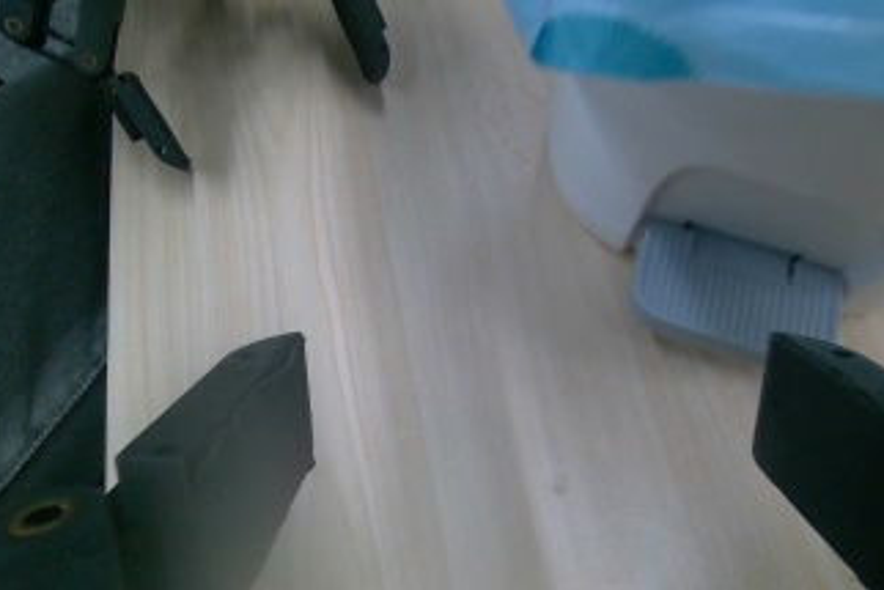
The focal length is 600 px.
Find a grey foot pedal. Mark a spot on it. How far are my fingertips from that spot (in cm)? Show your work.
Where the fingertips would meet: pixel (526, 363), depth ~ 11.2 cm
Grey foot pedal: pixel (726, 292), depth ~ 19.9 cm
Forward = object depth - fingertip depth = 19.9 - 11.2 = 8.7 cm
Right of the fingertips ~ 7.3 cm
Down from the fingertips ~ -1.9 cm
Distance = sqrt(forward**2 + right**2 + down**2) = sqrt(8.7**2 + 7.3**2 + (-1.9)**2) = 11.5 cm
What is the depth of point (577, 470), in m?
0.205
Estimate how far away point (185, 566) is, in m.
0.067
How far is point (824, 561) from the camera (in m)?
0.195
